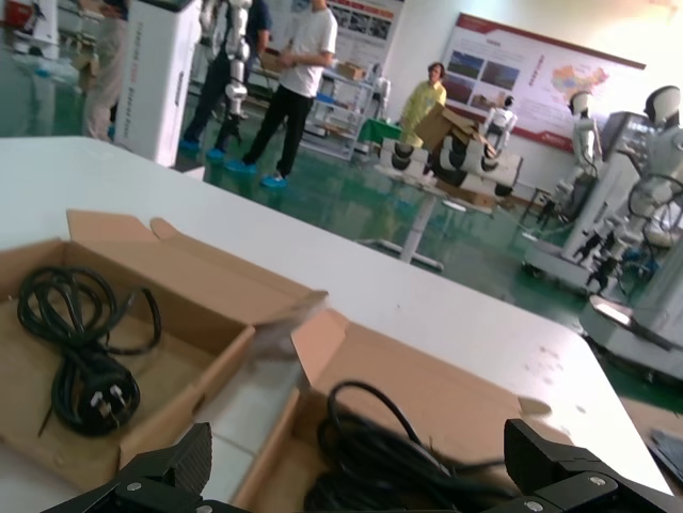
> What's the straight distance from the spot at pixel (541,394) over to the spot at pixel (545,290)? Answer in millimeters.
2401 mm.
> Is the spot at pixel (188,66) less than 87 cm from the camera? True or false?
False.
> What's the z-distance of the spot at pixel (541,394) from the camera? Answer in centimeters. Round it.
54 cm.
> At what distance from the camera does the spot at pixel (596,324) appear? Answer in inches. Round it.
77 in.
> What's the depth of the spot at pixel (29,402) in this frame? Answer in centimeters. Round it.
32 cm.
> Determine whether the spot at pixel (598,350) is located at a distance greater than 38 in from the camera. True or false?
True.
